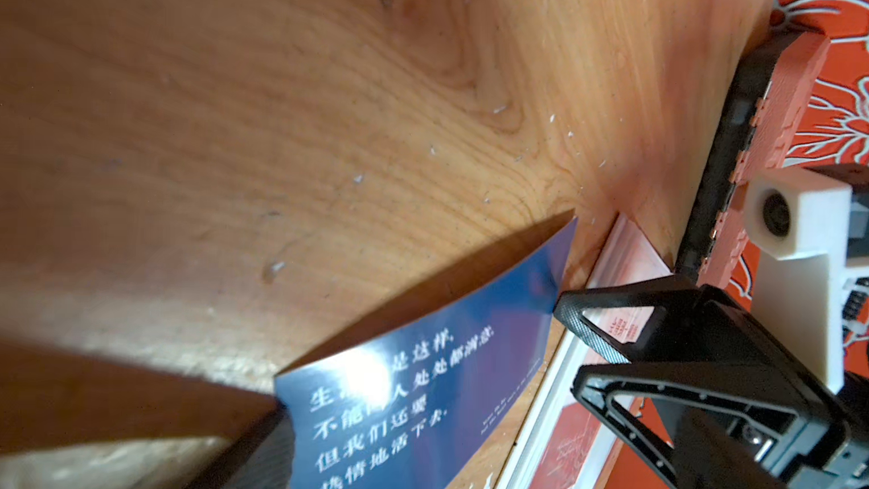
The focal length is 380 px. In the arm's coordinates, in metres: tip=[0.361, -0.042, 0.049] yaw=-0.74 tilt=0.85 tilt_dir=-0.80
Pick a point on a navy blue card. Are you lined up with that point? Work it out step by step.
Navy blue card: at (399, 406)
Spot straight below the gripper: (394, 352)
Error right in the picture ≈ -0.001 m
Error up in the picture ≈ -0.023 m
Picture right, in the arm's axes = (cos(yaw), sin(yaw)) = (cos(-0.74), sin(-0.74)) = (0.738, -0.674)
Picture up, in the arm's axes = (-sin(yaw), cos(yaw)) = (0.674, 0.738)
Move = error right × picture right + error up × picture up = -0.001 × (0.738, -0.674) + (-0.023) × (0.674, 0.738) = (-0.016, -0.016) m
New position = tip + move = (0.361, -0.042) + (-0.016, -0.016) = (0.345, -0.058) m
Distance to move = √((-0.016)² + (-0.016)²) = 0.023 m
Lined up (within 0.02 m)? 0.023 ≥ 0.02, so no
